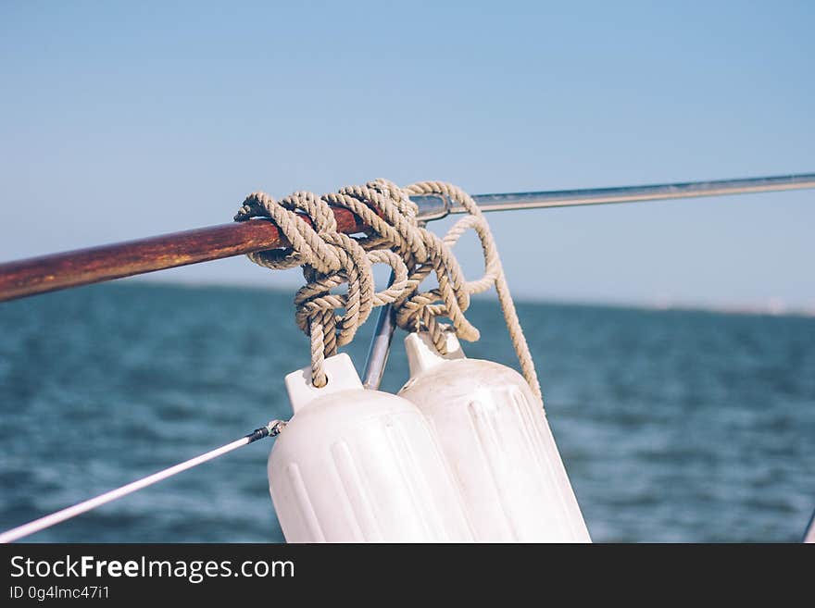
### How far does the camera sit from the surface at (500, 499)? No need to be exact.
115 centimeters

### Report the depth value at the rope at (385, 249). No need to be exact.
123 centimeters

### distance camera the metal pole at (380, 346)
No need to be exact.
127 centimeters

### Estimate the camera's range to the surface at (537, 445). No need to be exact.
118 centimeters

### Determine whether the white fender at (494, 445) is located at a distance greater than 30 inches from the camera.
Yes

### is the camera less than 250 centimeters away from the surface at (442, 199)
Yes

